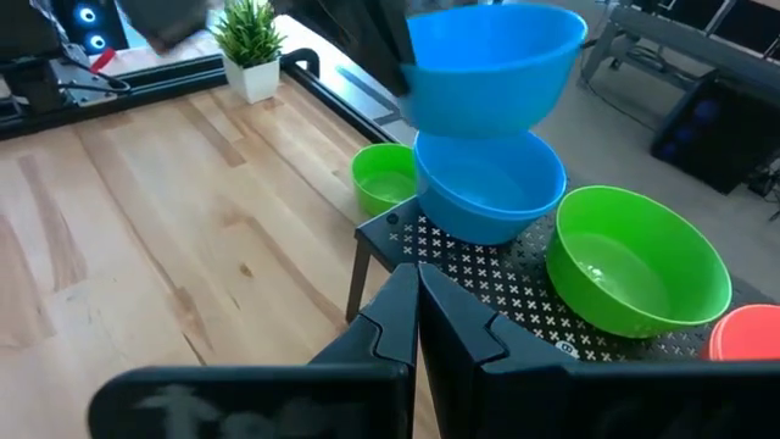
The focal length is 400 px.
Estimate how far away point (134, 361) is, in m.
0.359
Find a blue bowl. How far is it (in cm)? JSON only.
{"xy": [496, 50], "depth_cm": 27.1}
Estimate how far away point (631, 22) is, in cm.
242.2
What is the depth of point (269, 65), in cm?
63.1
